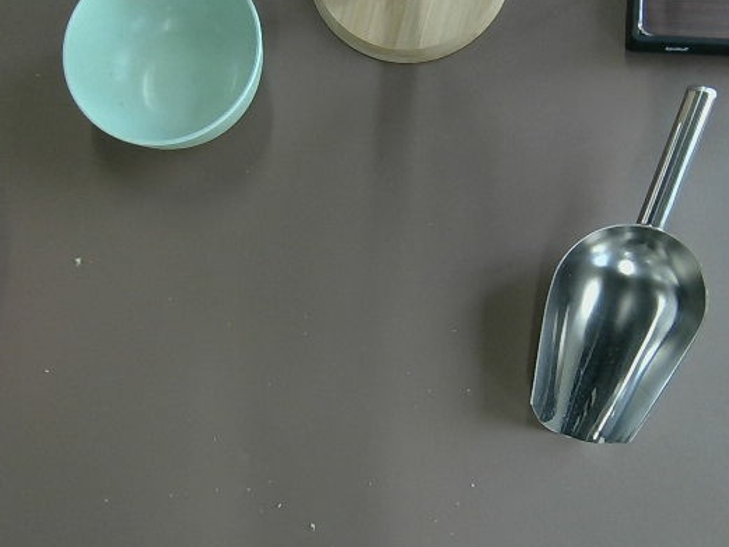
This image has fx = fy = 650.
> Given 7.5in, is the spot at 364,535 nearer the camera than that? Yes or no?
No.
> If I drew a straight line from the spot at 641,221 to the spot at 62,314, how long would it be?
I'd say 16.1in.
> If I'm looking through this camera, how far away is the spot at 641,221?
Approximately 16.1in.
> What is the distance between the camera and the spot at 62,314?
About 18.9in.
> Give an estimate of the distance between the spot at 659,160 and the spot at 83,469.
My estimate is 18.2in.
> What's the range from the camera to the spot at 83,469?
I'd say 18.3in.
